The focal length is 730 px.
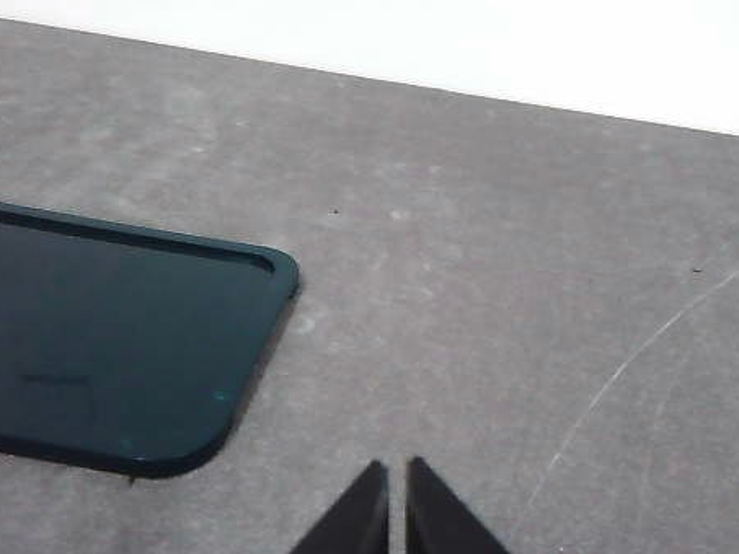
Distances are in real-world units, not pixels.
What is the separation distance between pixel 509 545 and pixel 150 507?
5.00 inches

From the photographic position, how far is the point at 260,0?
2.206 feet

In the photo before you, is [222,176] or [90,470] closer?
[90,470]

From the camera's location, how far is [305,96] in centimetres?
64.2

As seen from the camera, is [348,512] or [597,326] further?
[597,326]

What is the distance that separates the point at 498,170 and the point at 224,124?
210mm

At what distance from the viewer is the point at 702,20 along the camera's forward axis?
616mm

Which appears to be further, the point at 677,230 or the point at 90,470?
the point at 677,230

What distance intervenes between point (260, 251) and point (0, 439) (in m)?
0.165

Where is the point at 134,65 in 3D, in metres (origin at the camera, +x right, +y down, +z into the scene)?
(-0.204, -0.184, 0.658)

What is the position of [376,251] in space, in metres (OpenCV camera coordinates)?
(0.004, -0.015, 0.427)

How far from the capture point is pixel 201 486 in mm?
266

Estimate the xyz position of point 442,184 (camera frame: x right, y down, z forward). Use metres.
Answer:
(0.052, -0.065, 0.516)

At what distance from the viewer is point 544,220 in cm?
48.4

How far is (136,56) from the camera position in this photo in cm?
68.1

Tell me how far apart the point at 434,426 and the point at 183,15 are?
1.729ft

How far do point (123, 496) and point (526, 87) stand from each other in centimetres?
52.9

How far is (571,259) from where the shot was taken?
1.454ft

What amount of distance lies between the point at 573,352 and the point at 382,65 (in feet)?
1.325

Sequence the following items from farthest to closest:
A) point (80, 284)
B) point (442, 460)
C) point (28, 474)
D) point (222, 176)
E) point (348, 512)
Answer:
1. point (222, 176)
2. point (80, 284)
3. point (442, 460)
4. point (28, 474)
5. point (348, 512)

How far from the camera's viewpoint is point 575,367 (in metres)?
0.350

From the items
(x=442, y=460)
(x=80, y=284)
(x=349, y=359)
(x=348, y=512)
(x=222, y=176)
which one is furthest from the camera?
(x=222, y=176)

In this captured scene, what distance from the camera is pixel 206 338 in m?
0.336
